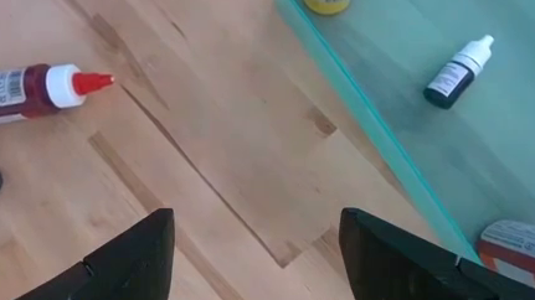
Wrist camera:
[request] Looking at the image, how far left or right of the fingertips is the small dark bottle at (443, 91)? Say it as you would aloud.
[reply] eleven centimetres to the right
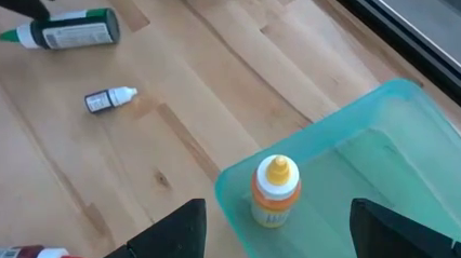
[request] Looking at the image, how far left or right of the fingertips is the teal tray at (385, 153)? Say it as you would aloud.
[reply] twelve centimetres to the right
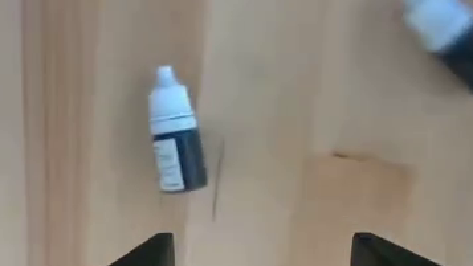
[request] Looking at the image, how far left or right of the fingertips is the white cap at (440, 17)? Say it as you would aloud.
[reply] six centimetres to the right
